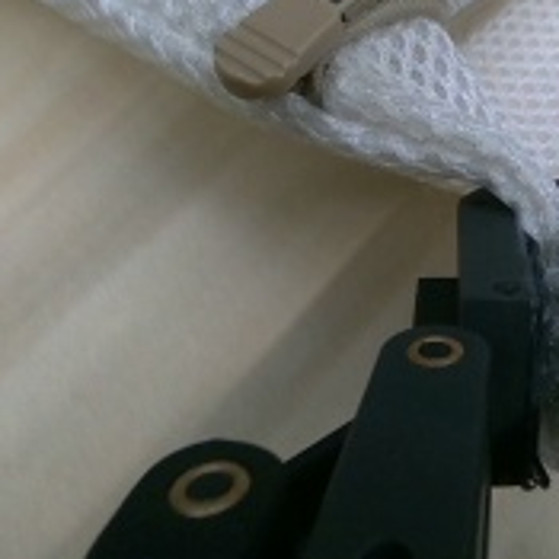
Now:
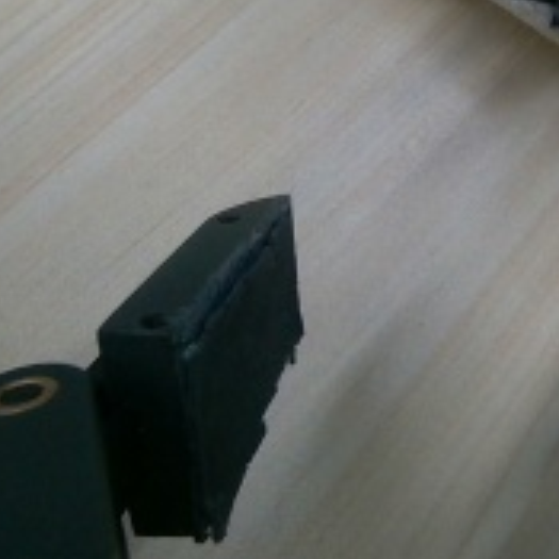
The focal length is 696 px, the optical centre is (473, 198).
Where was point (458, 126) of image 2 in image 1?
hidden
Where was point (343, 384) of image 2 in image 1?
out of view
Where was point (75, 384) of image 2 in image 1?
on the gripper
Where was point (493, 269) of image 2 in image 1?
out of view
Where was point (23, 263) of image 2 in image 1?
out of view
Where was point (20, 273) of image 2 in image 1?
out of view
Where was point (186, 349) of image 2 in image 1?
on the gripper
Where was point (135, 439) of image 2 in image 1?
on the gripper
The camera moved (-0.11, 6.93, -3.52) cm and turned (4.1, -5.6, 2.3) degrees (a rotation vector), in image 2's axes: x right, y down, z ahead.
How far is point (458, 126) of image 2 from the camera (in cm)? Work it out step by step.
In image 1: hidden, so can't triangulate
Depth ≈ 14.5 cm
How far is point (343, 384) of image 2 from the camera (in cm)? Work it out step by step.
In image 1: out of view, so can't triangulate
Depth ≈ 12.1 cm
